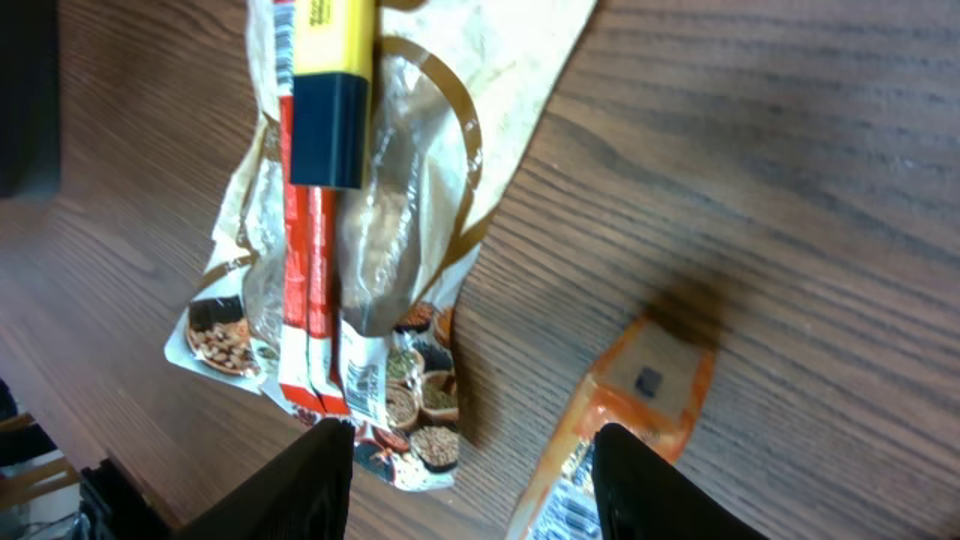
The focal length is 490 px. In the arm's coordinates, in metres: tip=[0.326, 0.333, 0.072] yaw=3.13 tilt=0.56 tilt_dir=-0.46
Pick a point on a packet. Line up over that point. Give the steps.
Packet: at (645, 384)
Going straight down, the gripper lands at: (592, 333)
Error right in the image ≈ 0.025 m
Error up in the image ≈ 0.005 m, ignoring height (the point only appears below the landing spot because of the viewpoint)
Image right, in the arm's axes = (cos(yaw), sin(yaw)) = (cos(3.13), sin(3.13)) = (-1.000, 0.012)
Image up, in the arm's axes = (-sin(yaw), cos(yaw)) = (-0.012, -1.000)
Move = error right × image right + error up × image up = 0.025 × (-1.000, 0.012) + 0.005 × (-0.012, -1.000) = (-0.025, -0.005) m
New position = tip + move = (0.326, 0.333) + (-0.025, -0.005) = (0.301, 0.328) m
Length of the move = √((-0.025)² + (-0.005)²) = 0.025 m
Lined up to begin with (within 0.02 m)? 0.025 ≥ 0.02, so no
